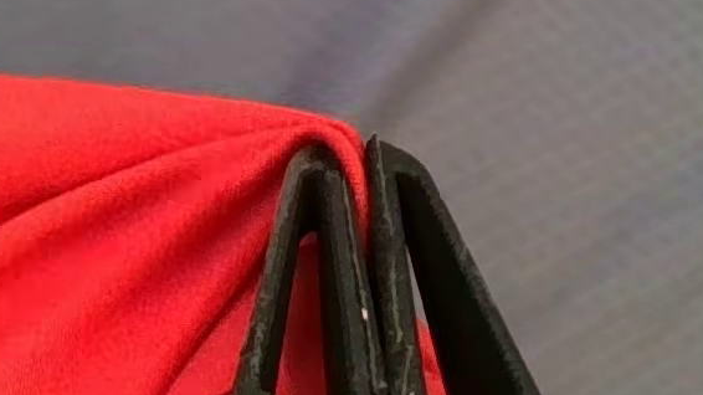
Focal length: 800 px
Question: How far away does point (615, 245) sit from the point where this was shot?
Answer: Around 27 centimeters.

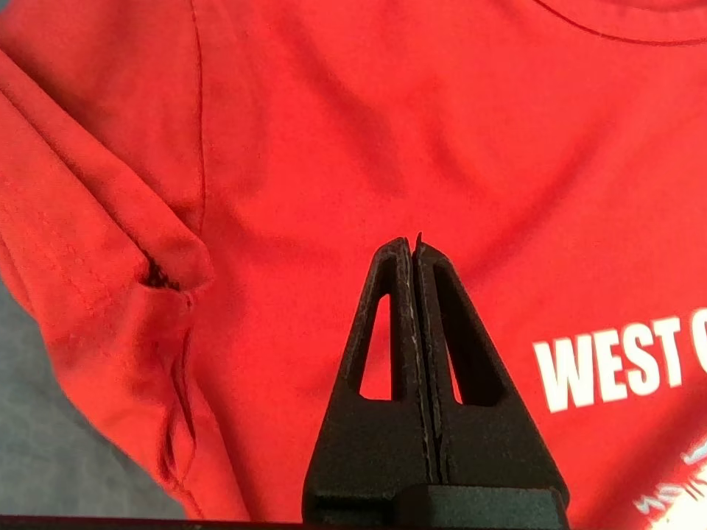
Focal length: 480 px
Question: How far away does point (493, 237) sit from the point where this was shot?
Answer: Around 16 centimeters.

